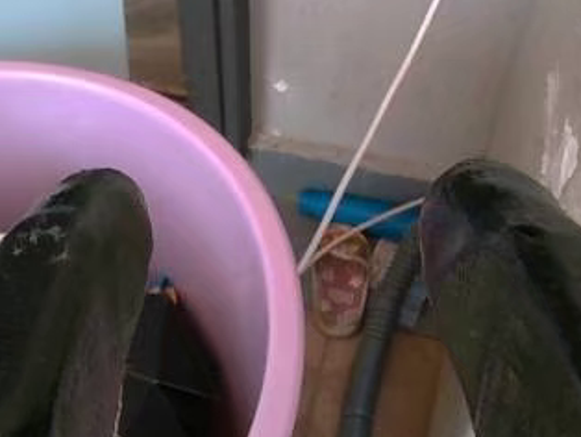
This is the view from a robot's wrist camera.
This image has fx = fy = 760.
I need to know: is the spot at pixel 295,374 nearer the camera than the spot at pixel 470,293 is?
no
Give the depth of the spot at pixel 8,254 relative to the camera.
Looks like 2.8 inches.
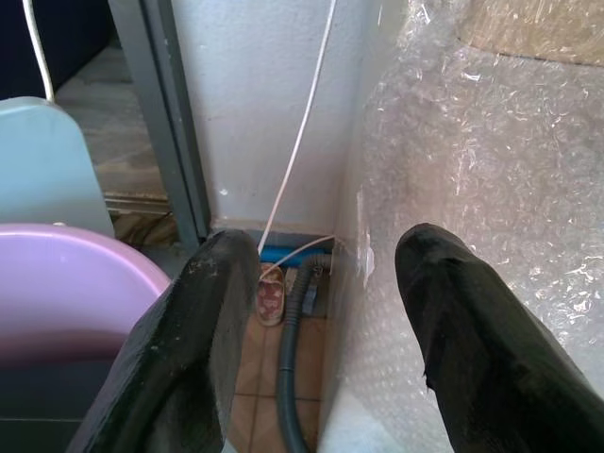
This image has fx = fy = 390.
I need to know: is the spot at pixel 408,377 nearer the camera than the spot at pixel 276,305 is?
yes
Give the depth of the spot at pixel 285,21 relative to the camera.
Looks like 25.6 inches.
